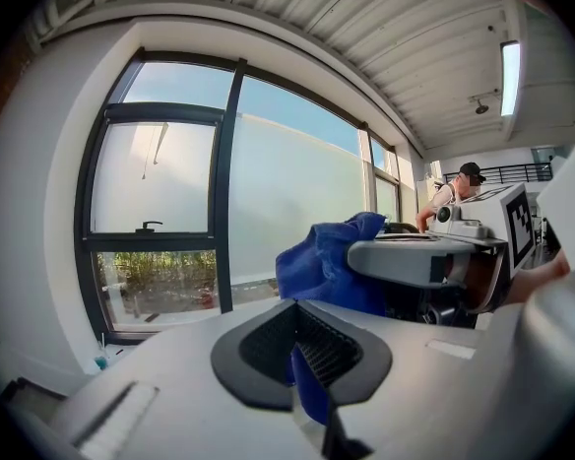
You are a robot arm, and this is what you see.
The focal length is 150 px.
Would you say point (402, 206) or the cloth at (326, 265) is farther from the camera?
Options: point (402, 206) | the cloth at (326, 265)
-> point (402, 206)
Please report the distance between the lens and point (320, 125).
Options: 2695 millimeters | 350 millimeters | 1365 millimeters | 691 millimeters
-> 1365 millimeters
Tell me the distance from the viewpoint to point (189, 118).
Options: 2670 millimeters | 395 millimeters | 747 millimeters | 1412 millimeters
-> 747 millimeters
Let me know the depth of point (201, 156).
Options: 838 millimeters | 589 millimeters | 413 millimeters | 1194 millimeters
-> 838 millimeters
